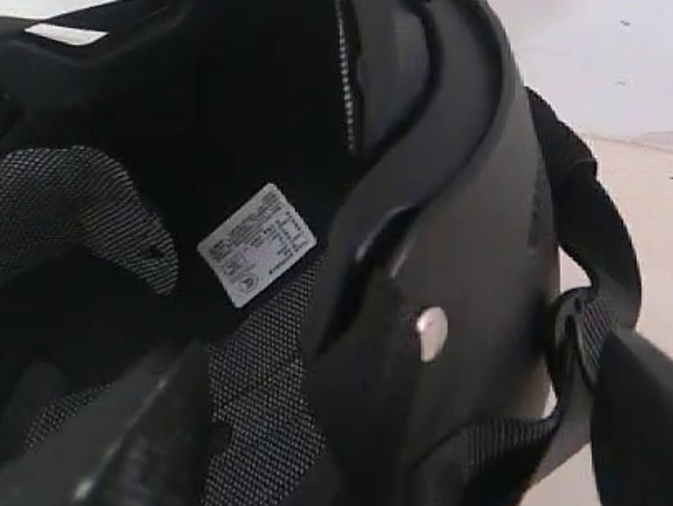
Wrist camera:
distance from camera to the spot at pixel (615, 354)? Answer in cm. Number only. 10.7
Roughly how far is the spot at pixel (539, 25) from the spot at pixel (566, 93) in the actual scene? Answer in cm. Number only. 4.0
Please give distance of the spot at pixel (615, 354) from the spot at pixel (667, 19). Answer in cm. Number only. 23.3
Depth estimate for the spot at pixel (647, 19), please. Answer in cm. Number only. 30.1
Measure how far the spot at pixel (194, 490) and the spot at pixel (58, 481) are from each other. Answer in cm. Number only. 3.4
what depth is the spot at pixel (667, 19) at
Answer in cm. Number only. 29.7
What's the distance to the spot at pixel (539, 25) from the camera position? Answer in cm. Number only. 33.3
